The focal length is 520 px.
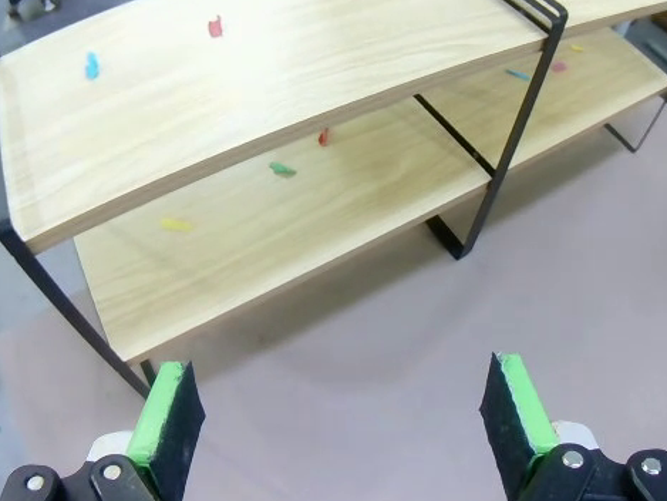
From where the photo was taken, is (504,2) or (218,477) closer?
(504,2)

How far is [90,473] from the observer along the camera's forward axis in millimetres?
86

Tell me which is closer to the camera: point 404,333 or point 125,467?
point 125,467

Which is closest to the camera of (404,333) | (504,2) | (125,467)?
(125,467)

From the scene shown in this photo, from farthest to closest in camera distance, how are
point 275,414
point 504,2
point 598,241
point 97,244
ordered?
point 598,241 → point 275,414 → point 97,244 → point 504,2

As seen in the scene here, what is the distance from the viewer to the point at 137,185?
0.280m

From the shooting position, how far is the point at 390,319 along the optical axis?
0.609 m

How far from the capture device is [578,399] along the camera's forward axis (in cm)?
55.4

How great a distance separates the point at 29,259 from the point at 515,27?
390 millimetres

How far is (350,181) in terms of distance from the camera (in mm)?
517

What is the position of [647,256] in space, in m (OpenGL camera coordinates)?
(0.463, -0.013, -0.662)

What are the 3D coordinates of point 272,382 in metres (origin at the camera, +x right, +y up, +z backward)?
(-0.069, -0.148, -0.565)

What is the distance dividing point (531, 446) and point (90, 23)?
1.408ft

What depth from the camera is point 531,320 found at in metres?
0.608

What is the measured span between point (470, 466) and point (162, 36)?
20.15 inches

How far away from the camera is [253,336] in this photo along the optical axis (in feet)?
1.948

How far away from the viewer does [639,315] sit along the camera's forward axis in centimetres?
61.2

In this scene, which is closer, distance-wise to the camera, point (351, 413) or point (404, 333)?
point (351, 413)

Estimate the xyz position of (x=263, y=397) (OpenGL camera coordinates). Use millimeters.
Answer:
(-77, -164, -556)

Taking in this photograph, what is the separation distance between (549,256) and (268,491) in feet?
1.522

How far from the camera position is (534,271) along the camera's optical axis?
2.124 feet

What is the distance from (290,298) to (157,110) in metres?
0.349

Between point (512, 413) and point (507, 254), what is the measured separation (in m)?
0.580
